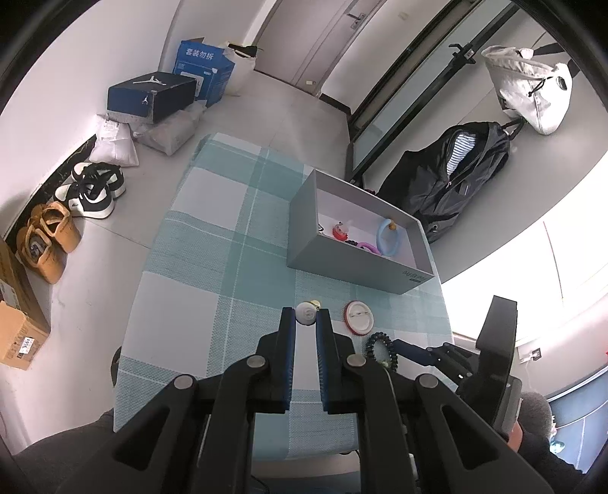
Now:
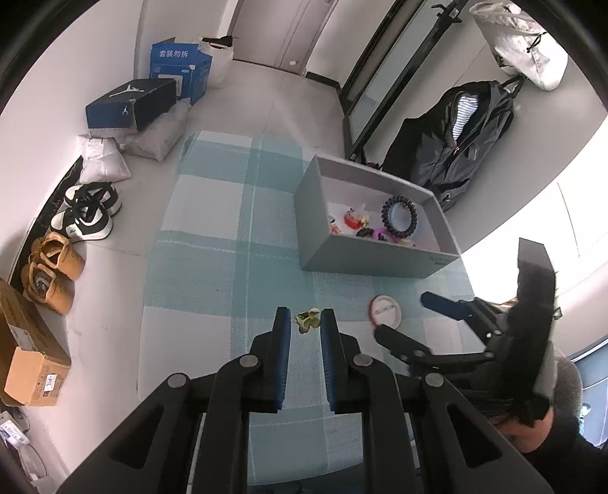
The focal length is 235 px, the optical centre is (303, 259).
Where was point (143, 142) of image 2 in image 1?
[155, 134]
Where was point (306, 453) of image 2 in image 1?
[270, 434]
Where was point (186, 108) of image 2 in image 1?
[201, 110]
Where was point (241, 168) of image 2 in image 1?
[248, 171]
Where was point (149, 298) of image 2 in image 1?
[150, 265]
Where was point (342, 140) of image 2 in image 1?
[344, 165]
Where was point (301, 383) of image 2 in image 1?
hidden
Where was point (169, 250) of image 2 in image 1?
[175, 228]
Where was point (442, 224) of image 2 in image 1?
[422, 246]
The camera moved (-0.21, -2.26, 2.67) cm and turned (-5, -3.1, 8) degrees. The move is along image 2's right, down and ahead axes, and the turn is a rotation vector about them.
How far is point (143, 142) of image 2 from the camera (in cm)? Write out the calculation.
Match in image 1: (155, 134)
Lens distortion: too large to triangulate
Depth ~ 62.6 cm
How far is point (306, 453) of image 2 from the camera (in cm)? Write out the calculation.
Match in image 1: (270, 434)
Lens distortion: too large to triangulate
Depth ~ 14.1 cm
